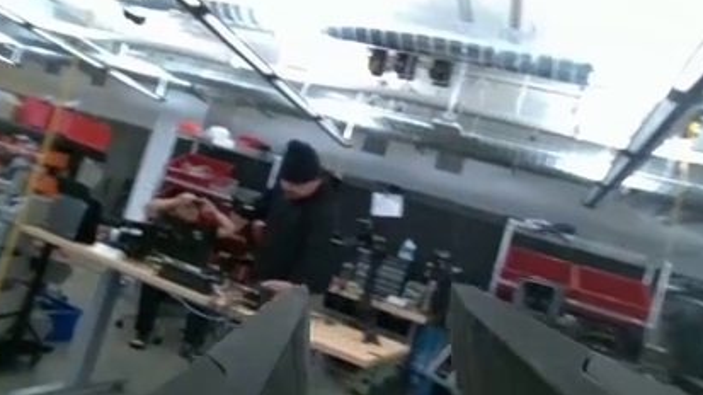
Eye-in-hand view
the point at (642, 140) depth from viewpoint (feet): 13
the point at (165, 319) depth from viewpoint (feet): 12
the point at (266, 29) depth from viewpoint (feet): 14
